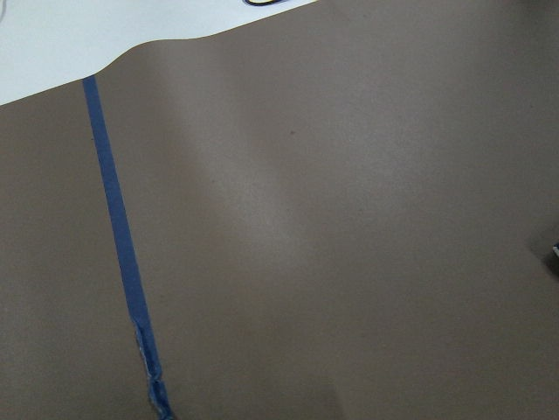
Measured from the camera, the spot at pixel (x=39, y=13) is 528 mm away.
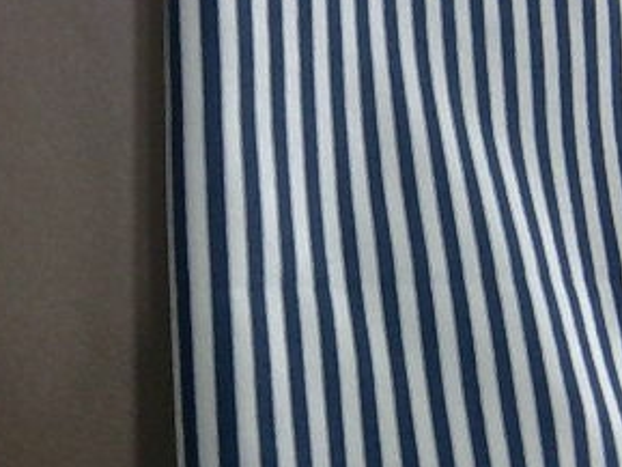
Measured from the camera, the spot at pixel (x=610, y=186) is 223 mm away.
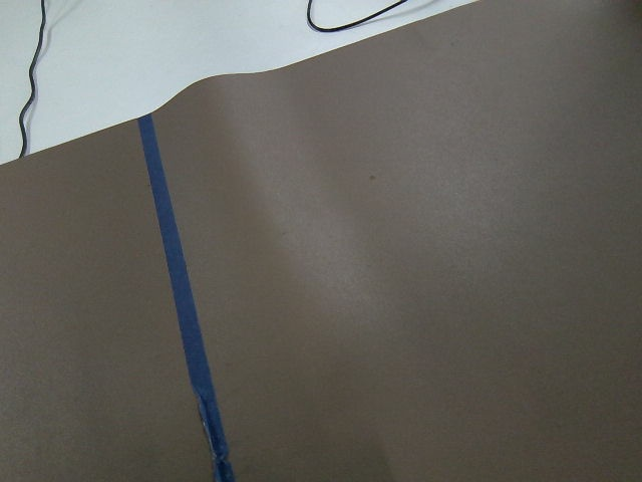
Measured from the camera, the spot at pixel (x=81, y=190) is 296 mm away.
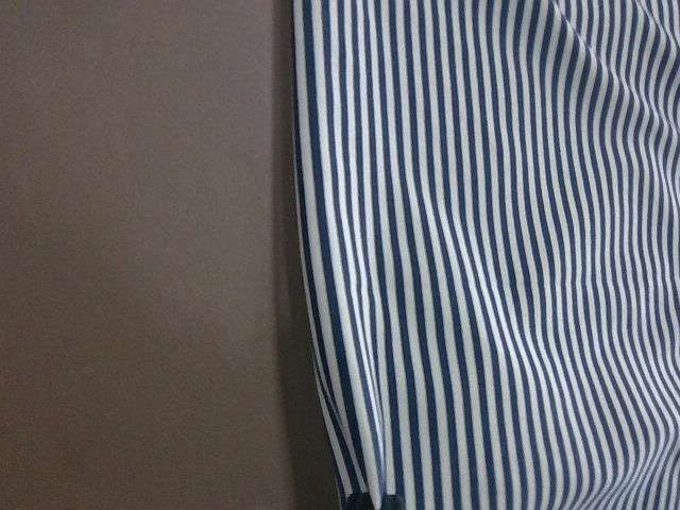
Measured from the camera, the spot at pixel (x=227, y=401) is 155 mm away.
